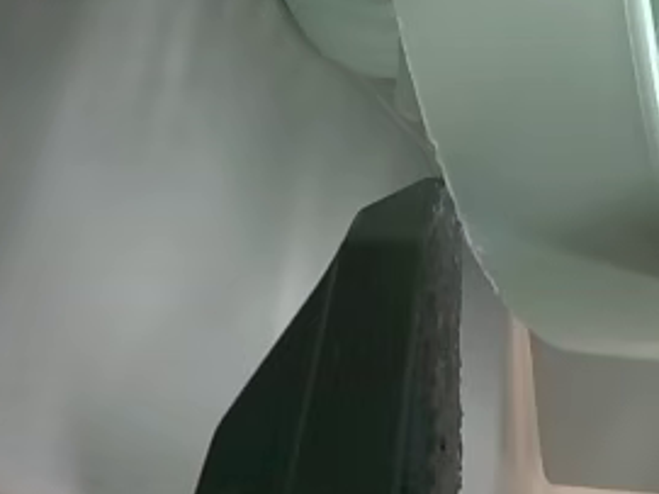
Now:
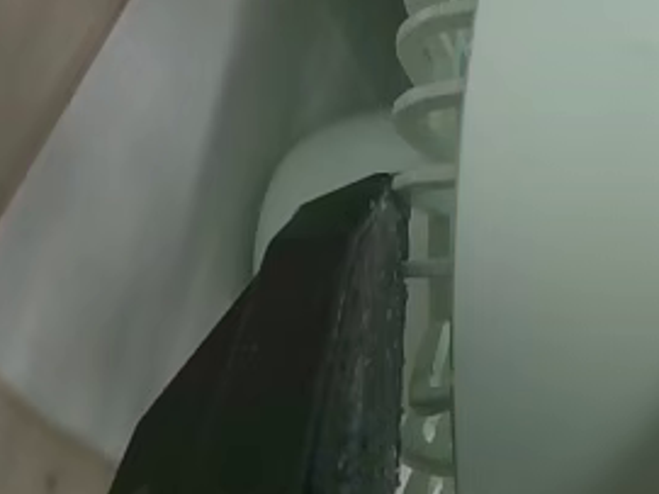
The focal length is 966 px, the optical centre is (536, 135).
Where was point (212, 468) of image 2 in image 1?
on the gripper
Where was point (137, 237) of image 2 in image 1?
out of view
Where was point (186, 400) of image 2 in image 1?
on the gripper
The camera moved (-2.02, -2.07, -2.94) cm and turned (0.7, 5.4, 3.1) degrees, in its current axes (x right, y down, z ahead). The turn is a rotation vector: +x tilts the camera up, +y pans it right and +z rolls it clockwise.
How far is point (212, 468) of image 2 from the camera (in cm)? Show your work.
In image 1: it moves with the camera, so can't triangulate
Depth ≈ 6.0 cm
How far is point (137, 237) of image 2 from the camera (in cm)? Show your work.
In image 1: out of view, so can't triangulate
Depth ≈ 12.9 cm
